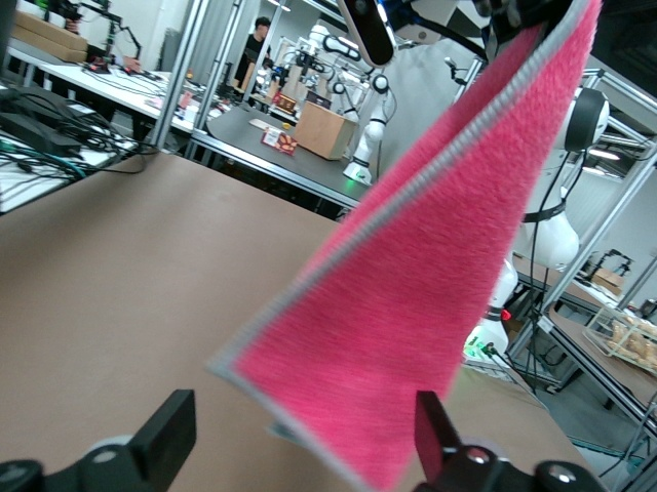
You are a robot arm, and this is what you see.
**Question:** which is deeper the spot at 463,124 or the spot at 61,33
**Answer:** spot at 61,33

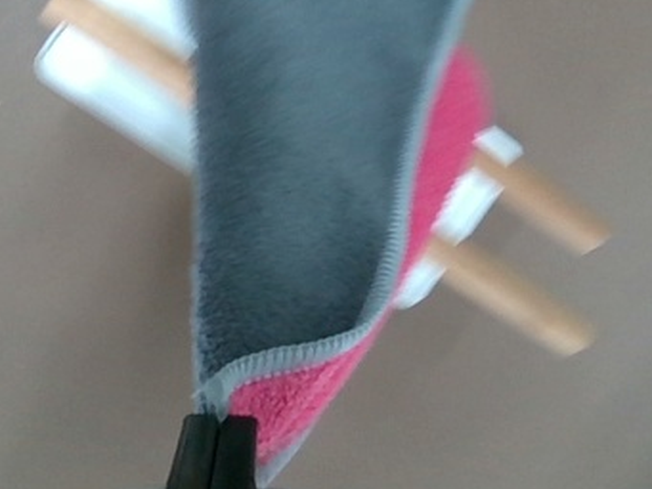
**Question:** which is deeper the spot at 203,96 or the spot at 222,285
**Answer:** spot at 203,96

